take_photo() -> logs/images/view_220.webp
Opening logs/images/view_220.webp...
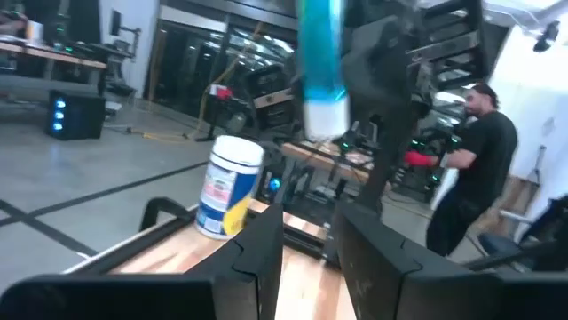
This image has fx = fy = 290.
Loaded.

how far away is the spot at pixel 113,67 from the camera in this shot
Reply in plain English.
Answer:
I'd say 4.49 m.
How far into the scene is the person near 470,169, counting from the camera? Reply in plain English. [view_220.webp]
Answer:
Roughly 1.87 m from the viewpoint.
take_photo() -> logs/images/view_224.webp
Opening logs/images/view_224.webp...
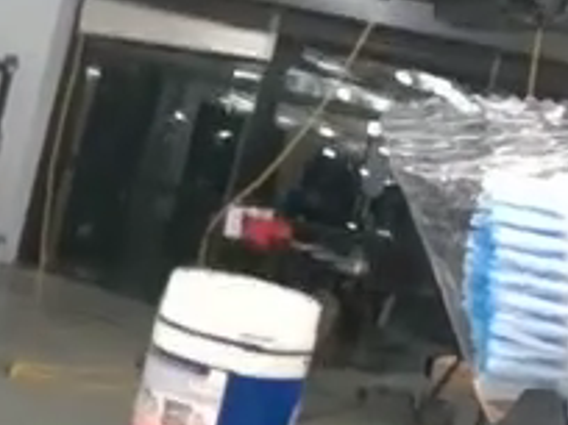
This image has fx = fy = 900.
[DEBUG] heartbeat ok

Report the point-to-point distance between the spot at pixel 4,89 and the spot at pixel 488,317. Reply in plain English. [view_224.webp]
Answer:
Around 5.17 m, point to point.
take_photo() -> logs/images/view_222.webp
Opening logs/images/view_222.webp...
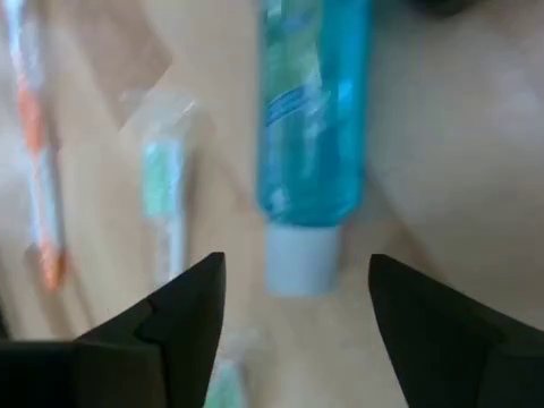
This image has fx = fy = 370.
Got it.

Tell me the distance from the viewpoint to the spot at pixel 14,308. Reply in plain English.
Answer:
I'd say 0.25 m.
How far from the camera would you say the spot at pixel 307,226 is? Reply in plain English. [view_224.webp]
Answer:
Roughly 5.01 m.
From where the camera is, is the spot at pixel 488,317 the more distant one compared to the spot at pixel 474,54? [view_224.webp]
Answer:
no
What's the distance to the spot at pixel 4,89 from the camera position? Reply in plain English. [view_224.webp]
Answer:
The camera is 5.05 m from the spot at pixel 4,89.
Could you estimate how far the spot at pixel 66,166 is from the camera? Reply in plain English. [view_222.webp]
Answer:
Estimated at 0.20 m.
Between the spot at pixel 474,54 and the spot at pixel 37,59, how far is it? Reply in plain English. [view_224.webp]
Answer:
2.37 m or so.
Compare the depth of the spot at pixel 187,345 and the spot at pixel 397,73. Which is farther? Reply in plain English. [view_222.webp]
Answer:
I think the spot at pixel 397,73.
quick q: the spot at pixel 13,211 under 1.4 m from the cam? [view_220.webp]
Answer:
no
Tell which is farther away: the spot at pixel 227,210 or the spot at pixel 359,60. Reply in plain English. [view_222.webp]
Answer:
The farther one is the spot at pixel 227,210.
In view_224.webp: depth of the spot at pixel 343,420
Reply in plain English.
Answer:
Approximately 4.44 m.
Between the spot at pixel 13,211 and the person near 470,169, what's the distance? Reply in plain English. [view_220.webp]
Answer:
I'd say 2.92 m.
